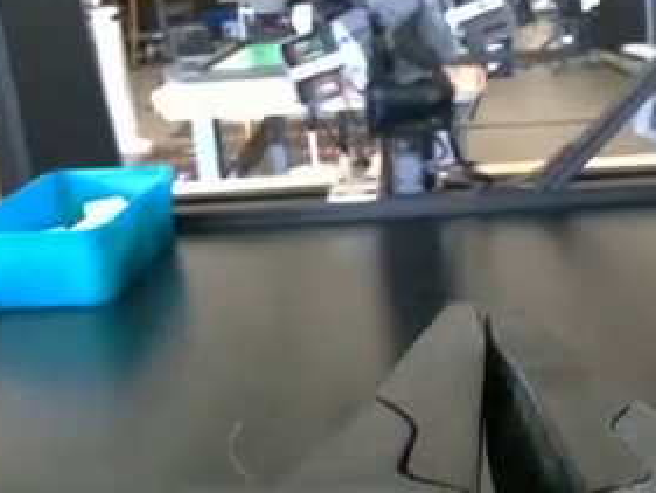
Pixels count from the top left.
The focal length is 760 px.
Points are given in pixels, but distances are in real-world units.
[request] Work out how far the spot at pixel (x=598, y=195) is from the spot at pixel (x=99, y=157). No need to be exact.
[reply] 140 in
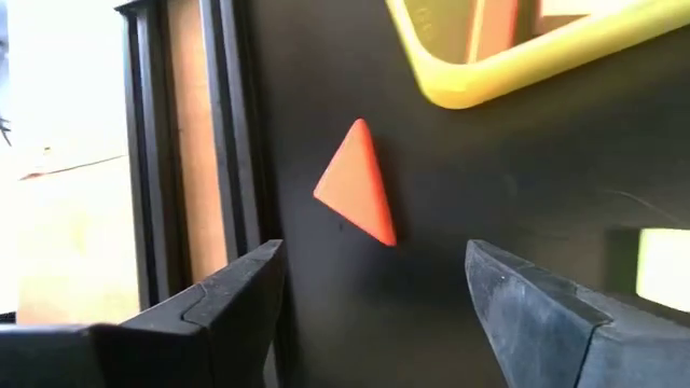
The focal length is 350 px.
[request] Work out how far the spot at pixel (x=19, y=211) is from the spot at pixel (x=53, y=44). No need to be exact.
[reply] 4 in
